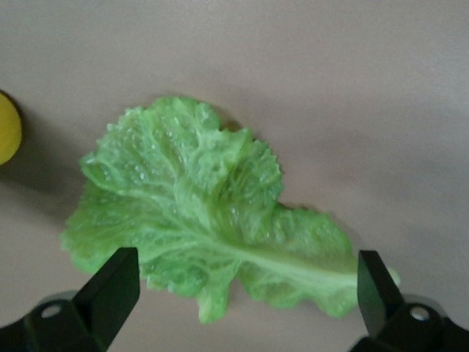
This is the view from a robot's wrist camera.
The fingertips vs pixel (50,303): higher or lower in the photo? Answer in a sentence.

In the photo, the fingertips appear higher than pixel (50,303).

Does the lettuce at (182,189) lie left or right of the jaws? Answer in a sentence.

Relative to the gripper, the lettuce at (182,189) is on the left.

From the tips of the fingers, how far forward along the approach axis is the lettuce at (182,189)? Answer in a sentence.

In the pointing direction, the distance still to close between the jaws and the lettuce at (182,189) is 3.2 centimetres.

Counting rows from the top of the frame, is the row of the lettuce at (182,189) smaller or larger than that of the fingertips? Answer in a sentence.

The row number is smaller for the lettuce at (182,189).

